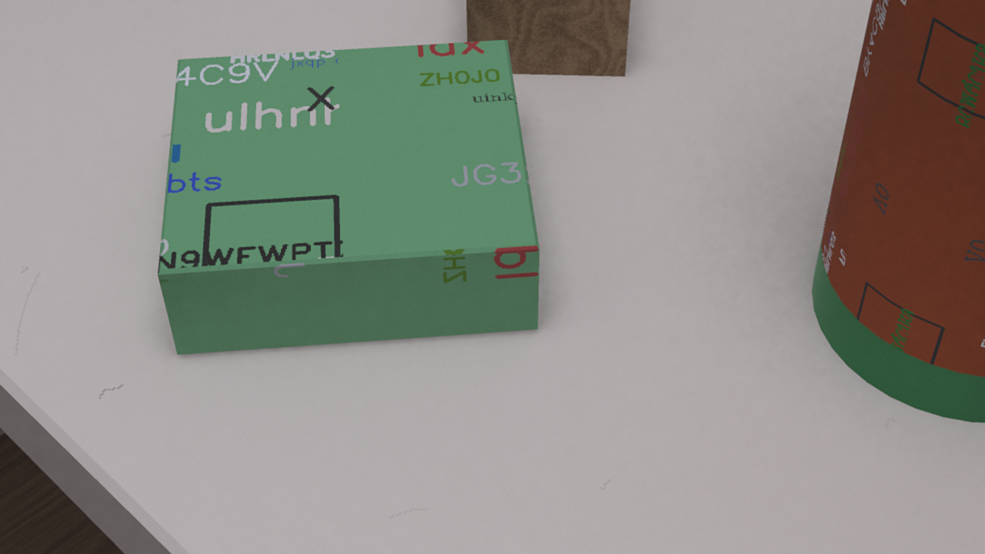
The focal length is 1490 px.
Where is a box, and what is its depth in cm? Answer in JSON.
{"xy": [347, 198], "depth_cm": 32.8}
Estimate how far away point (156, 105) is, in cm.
39.4
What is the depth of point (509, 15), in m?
0.39
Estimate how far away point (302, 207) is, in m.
0.33
